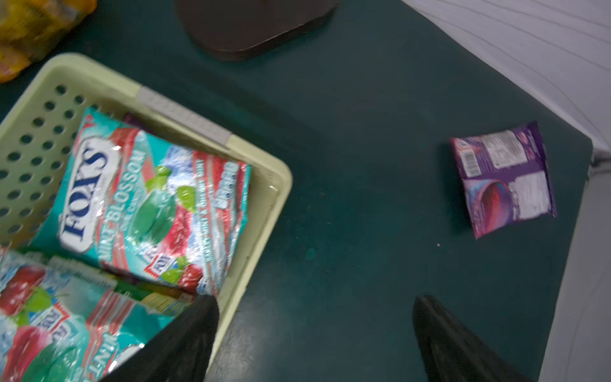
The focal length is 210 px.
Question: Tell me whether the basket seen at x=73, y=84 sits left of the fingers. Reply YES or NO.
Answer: YES

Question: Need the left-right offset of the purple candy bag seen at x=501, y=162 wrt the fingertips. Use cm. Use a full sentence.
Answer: The sideways correction needed to align the end effector with the purple candy bag seen at x=501, y=162 is 27.3cm right.

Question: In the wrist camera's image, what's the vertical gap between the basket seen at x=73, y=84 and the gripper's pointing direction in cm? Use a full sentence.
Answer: In the gripper's frame, the basket seen at x=73, y=84's up/down displacement from the approach line is 7.9cm up.

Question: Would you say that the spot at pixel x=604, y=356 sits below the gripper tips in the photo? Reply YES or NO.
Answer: YES.

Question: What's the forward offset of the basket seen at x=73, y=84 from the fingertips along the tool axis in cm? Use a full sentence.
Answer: To be level with the basket seen at x=73, y=84, the gripper must still advance 13.4cm.

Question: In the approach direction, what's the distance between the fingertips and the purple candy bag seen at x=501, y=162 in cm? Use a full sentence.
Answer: Depth-wise, along the approach, the purple candy bag seen at x=501, y=162 lies in front of the fingers by 23.3cm.

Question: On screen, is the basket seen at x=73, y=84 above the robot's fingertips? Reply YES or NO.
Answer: YES.

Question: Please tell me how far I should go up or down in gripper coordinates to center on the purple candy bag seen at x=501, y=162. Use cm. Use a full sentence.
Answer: The up/down offset of the purple candy bag seen at x=501, y=162 from the tool axis, in the tool frame, is 2.2cm down.

